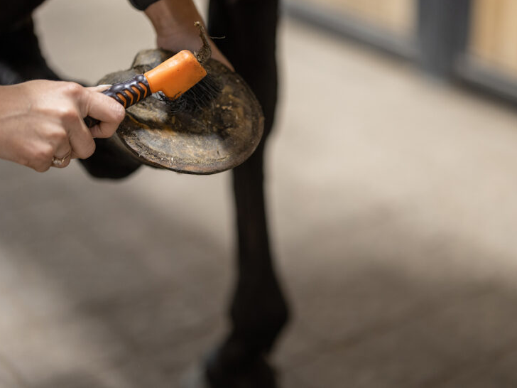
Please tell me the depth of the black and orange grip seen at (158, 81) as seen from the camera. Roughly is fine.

about 102 cm

